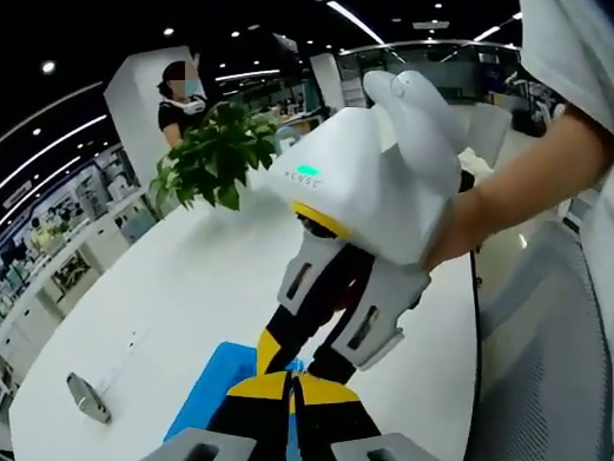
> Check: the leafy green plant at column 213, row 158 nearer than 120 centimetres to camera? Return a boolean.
True
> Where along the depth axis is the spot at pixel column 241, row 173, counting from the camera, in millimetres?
I'd estimate 605 millimetres.
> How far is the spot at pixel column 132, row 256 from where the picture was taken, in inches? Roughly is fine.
Estimated at 31 inches.
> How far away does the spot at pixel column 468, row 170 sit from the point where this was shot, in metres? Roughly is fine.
0.77 metres, roughly.
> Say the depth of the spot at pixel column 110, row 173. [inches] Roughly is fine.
I'd say 153 inches.
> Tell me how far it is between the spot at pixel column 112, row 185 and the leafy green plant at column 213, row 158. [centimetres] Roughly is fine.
About 295 centimetres.
